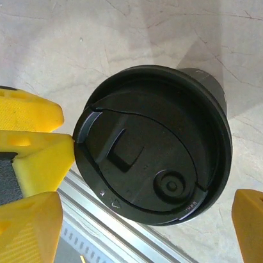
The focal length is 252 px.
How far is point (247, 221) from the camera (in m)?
0.08
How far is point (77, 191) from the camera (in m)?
0.35
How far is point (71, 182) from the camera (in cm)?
35.6
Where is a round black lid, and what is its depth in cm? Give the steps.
Location: (152, 154)
Opposite edges: (152, 65), (152, 224)
Apparent size = 224 - 65 = 159 px
True size: about 8.3 cm
Distance = focal length * true size / apparent size = 252 * 8.3 / 159 = 13.2 cm
